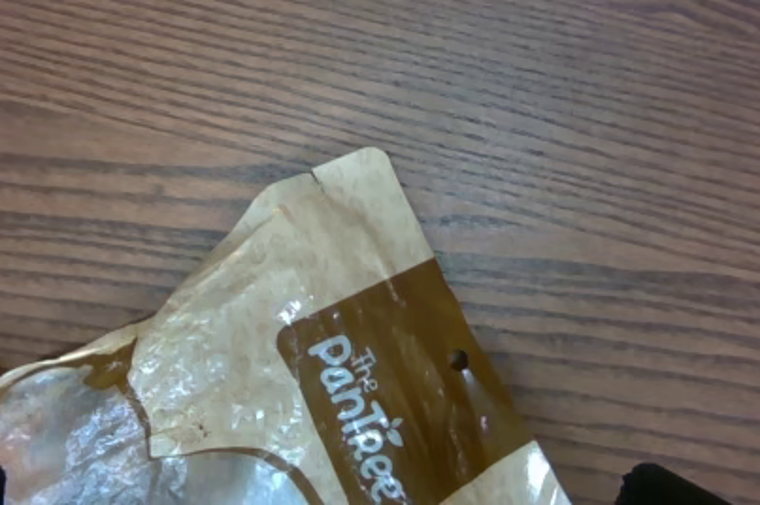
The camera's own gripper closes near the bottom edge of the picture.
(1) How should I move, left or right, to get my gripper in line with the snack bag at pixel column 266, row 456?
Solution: From what I can see, left.
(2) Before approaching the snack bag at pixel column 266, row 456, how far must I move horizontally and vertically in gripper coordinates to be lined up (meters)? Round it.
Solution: You'd move 0.02 meters left and 0.06 meters down.
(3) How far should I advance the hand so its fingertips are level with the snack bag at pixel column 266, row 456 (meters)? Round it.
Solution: 0.08 meters from the fingertips.
